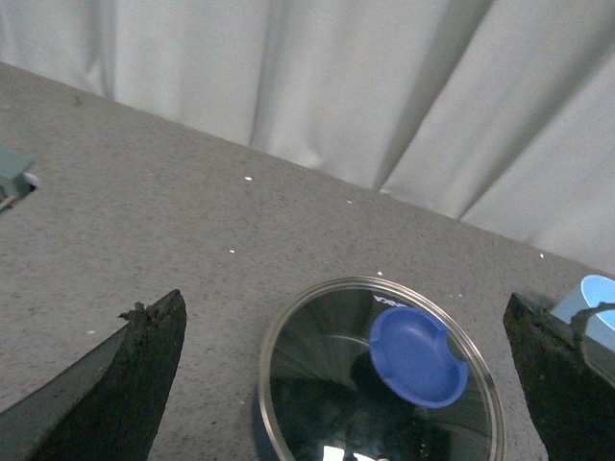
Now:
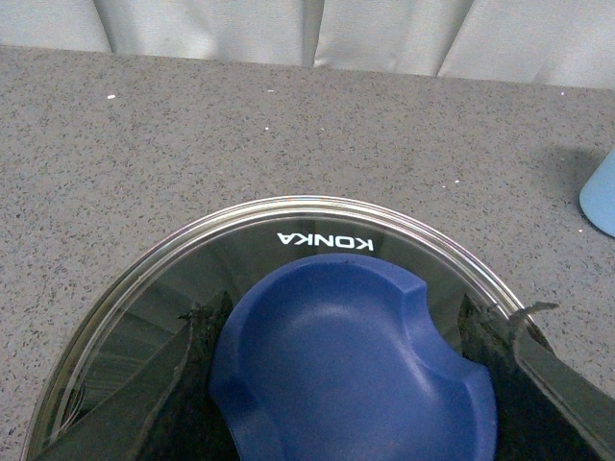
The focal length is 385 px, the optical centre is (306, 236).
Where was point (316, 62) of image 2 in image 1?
[382, 191]
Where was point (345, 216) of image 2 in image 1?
[402, 296]
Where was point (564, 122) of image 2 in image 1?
[539, 275]
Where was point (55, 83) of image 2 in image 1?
[213, 159]
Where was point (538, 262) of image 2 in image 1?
[502, 360]
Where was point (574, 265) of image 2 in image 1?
hidden
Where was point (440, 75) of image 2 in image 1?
[461, 221]
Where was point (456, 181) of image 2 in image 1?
[460, 295]
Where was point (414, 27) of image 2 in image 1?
[451, 188]
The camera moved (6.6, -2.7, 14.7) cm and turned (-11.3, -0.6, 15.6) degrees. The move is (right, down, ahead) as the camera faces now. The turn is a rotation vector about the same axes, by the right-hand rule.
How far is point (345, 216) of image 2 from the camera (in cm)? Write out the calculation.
Match in image 1: (402, 296)
Lens distortion: small
Corrected for the turn = (402, 296) rotated by (11.3, 0.6, -15.6) degrees = (408, 192)
Disparity in x = 408 - 345 = 63 px
Pixels from centre = 408 - 306 = 102 px
Depth = (focal length * move right - pixels from centre * move ahead) / disparity = (385 * 6.6 - 102 * 14.7) / 63 = (2541 - 1499.4) / 63 = 1041.6 / 63 = 16.5 cm
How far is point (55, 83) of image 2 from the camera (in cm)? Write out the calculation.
Match in image 1: (213, 159)
Lens distortion: small
Corrected for the turn = (213, 159) rotated by (11.3, 0.6, -15.6) degrees = (184, 107)
Disparity in x = 184 - 55 = 129 px
Pixels from centre = 184 - 306 = -122 px
Depth = (focal length * move right - pixels from centre * move ahead) / disparity = (385 * 6.6 - (-122) * 14.7) / 129 = (2541 - (-1793.4)) / 129 = 4334.4 / 129 = 33.6 cm
